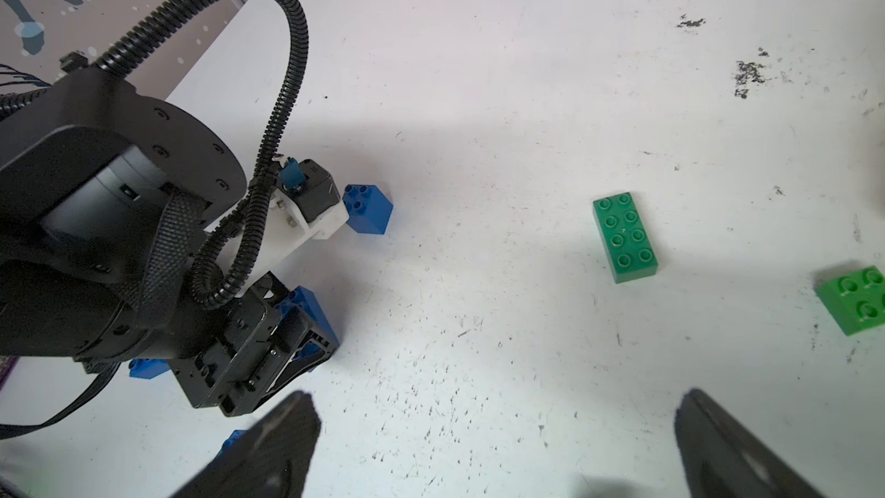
**Question:** If you flipped this picture across its vertical axis, on which side of the green oblong studded brick seen at (x=628, y=249) would the small blue brick seen at (x=369, y=208) be: left or right?
**Answer:** Right

**Question:** Shove the green oblong studded brick seen at (x=628, y=249) away from the small blue brick seen at (x=369, y=208): does it go right or left in this picture?
**Answer:** Right

